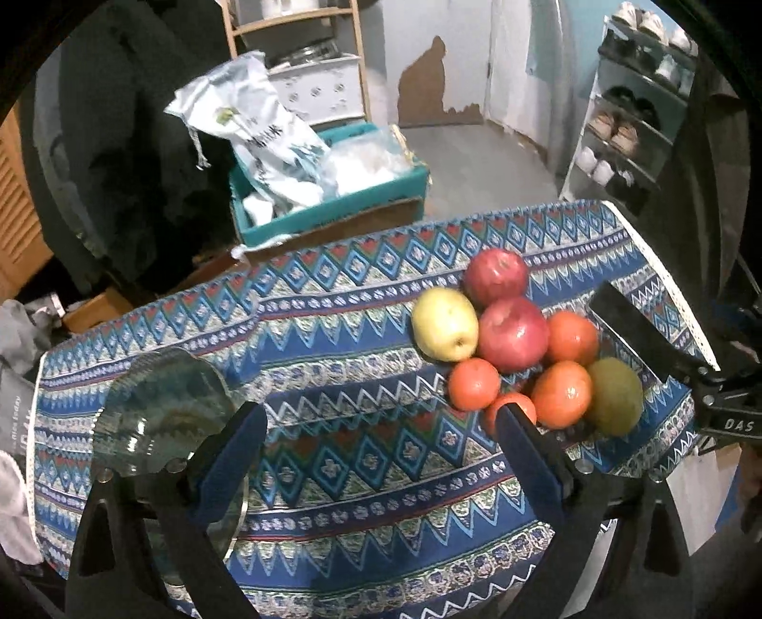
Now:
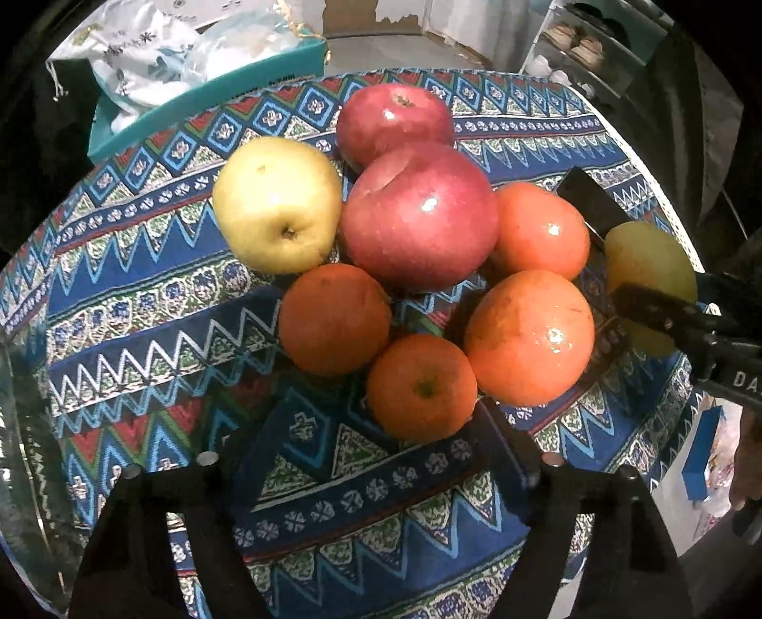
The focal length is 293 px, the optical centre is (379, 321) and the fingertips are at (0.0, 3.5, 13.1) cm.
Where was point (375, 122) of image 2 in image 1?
[490, 278]
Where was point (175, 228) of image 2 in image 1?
[366, 322]
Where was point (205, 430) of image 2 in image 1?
[396, 439]
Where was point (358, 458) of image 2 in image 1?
[476, 455]
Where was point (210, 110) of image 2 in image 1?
[373, 237]
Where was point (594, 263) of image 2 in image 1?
[610, 350]
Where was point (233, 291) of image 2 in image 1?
[411, 366]
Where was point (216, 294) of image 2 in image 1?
[401, 367]
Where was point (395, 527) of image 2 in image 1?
[492, 493]
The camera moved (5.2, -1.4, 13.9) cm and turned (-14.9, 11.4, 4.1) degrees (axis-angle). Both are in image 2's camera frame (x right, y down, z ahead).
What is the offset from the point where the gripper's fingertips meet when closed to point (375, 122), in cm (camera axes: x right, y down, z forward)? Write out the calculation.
Same point in image 1: (490, 278)
Lens distortion: too large to triangulate
Depth: about 12.7 cm
Right of the camera: about -0.2 cm
Down from the camera: about -10.3 cm
Offset = (right, down, depth) - fingertips = (-0.2, -10.3, 12.7) - (0.0, 3.5, 13.1) = (-0.2, -13.8, -0.4) cm
Is that point where the fingertips would close? no
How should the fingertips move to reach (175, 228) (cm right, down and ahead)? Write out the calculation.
Same point in image 1: (366, 322)
Lens distortion: too large to triangulate
Depth: about 14.1 cm
Right of the camera: about -12.5 cm
Down from the camera: about -5.7 cm
Offset = (right, down, depth) - fingertips = (-12.5, -5.7, 14.1) - (0.0, 3.5, 13.1) = (-12.5, -9.2, 1.0) cm
Is that point where the fingertips would close? no
